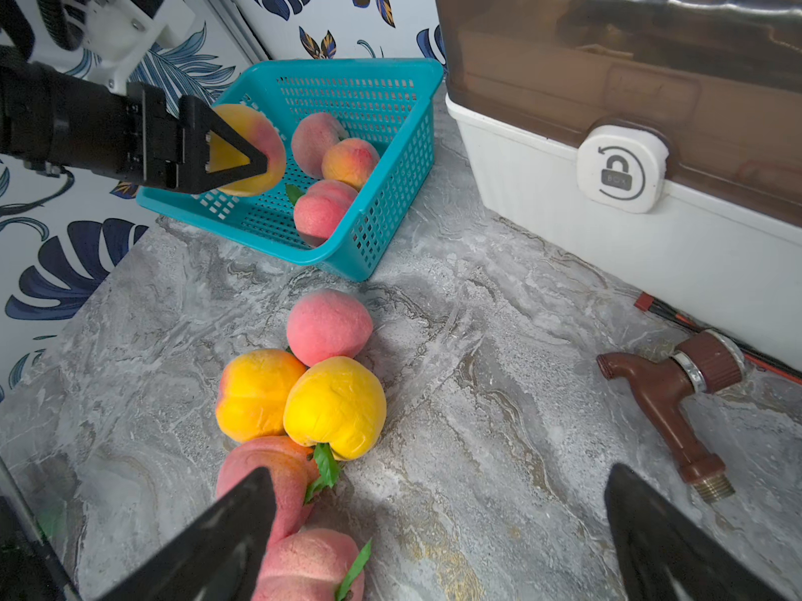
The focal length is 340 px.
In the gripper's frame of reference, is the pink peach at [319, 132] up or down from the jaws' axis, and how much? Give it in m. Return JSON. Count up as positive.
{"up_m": 0.068}
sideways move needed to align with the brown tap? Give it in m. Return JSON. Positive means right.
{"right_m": 0.181}
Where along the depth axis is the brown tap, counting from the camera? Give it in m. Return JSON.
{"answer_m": 0.232}
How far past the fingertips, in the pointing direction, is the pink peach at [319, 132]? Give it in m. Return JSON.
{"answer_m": 0.412}
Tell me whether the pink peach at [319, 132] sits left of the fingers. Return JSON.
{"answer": true}
